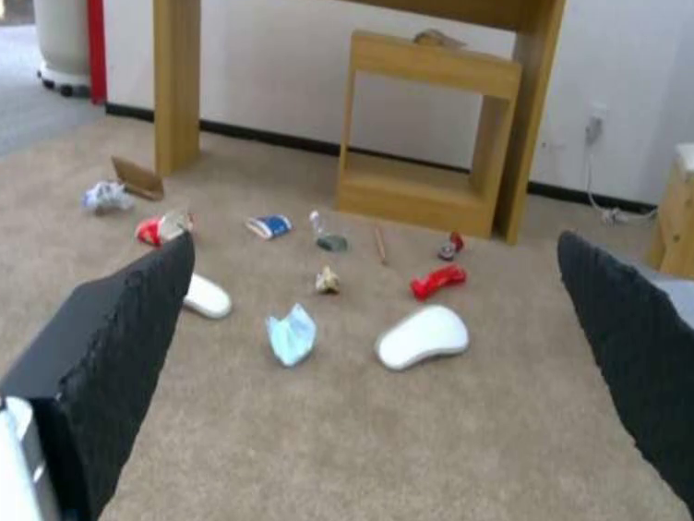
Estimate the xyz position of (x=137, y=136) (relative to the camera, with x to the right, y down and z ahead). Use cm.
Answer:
(-97.5, -43.4, 202.7)

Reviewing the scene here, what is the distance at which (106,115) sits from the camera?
7.302 ft

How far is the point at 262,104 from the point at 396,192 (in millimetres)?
930

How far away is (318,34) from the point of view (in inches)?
83.04

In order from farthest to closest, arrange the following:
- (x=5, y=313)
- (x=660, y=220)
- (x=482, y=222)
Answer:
(x=482, y=222) > (x=660, y=220) > (x=5, y=313)

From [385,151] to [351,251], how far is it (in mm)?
922

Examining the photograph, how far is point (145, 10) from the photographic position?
6.902 feet

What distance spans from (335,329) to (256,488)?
41.3 centimetres

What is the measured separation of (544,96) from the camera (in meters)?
1.491

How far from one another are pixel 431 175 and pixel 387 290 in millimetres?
749

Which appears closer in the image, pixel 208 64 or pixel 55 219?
pixel 55 219

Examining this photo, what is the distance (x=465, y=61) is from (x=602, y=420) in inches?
37.26

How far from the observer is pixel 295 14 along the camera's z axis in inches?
82.28

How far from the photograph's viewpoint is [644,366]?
0.314ft

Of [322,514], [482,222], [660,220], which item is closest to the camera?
[322,514]

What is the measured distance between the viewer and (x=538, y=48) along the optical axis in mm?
1512

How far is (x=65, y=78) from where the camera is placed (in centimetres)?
238.7

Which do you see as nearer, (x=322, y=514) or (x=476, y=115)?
(x=322, y=514)

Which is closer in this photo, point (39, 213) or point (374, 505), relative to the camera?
point (374, 505)

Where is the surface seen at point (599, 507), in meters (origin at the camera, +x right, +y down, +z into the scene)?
(0.433, 0.318, 0.765)

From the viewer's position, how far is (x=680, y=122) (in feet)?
6.847

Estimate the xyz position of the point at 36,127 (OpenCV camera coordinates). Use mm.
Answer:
(-1392, -448, 1931)
